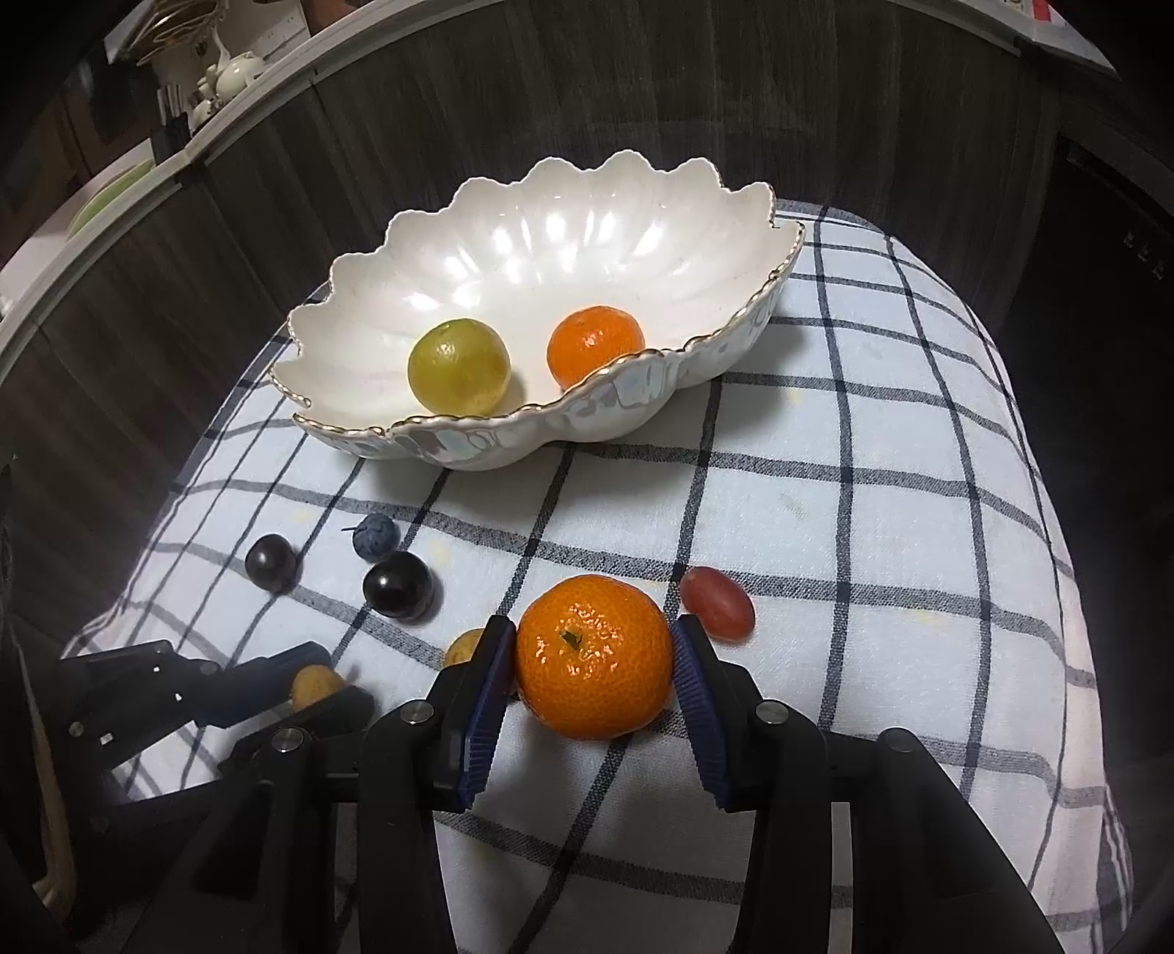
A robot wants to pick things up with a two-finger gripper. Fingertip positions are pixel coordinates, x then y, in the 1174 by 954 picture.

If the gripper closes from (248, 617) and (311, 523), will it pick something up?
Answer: Yes

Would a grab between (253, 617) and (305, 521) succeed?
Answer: Yes

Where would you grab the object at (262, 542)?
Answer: [[260, 535], [299, 613]]

